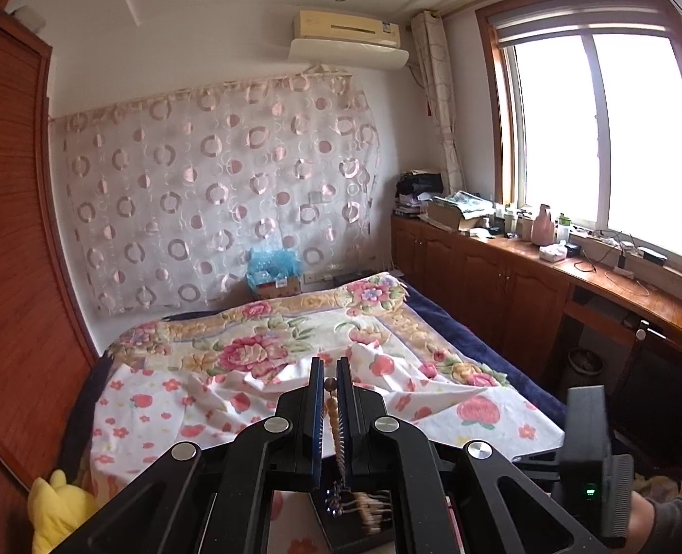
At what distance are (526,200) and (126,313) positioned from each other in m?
2.915

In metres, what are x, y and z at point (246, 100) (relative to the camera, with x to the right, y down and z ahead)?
(-0.612, -1.177, 1.654)

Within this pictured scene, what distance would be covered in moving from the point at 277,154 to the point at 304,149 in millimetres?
192

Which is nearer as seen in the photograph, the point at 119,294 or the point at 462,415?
the point at 462,415

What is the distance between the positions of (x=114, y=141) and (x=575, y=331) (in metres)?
2.949

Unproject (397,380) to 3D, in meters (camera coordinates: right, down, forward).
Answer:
(0.163, 0.293, 0.806)

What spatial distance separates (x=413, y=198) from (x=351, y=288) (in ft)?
3.372

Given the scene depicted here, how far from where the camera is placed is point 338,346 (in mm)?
1115

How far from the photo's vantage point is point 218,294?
199.9 centimetres

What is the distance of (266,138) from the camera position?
1800mm

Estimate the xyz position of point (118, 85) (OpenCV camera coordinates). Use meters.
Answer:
(-1.451, -1.310, 1.257)

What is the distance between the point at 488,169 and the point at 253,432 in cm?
217.2

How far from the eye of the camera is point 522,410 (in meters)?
0.418

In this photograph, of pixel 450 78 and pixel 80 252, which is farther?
pixel 450 78

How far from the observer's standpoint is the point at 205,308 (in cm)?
198.3

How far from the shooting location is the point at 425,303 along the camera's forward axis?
1.369 m

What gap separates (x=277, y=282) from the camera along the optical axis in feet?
6.326

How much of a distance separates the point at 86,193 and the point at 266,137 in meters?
1.300

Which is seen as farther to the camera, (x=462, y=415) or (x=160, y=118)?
(x=160, y=118)

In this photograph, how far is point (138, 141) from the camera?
1.451 meters

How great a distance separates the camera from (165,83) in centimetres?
140.6

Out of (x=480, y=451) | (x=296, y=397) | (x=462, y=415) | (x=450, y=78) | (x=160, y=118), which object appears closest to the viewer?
(x=480, y=451)

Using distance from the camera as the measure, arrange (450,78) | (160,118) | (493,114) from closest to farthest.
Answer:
(160,118), (493,114), (450,78)
